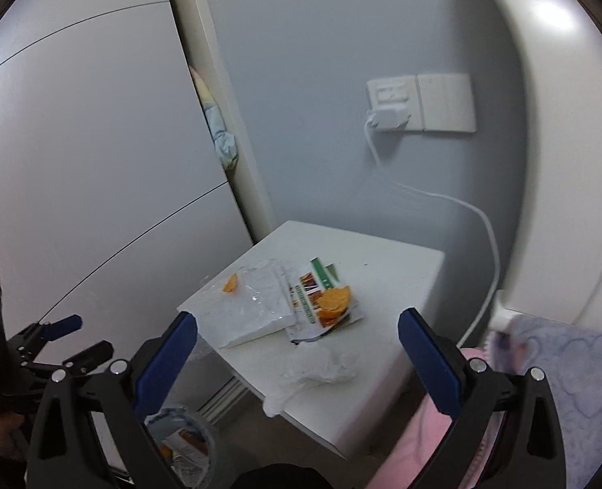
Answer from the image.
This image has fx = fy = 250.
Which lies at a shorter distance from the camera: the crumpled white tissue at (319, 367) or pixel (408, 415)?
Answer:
crumpled white tissue at (319, 367)
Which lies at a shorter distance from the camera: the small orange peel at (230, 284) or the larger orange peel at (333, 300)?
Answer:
larger orange peel
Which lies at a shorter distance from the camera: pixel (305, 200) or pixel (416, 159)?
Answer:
pixel (416, 159)
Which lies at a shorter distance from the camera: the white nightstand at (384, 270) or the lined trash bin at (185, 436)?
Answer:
white nightstand
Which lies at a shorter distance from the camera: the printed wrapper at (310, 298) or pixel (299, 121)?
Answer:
printed wrapper at (310, 298)
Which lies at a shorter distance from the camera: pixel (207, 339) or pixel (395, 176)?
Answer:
pixel (207, 339)
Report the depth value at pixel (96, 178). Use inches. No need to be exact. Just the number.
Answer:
14
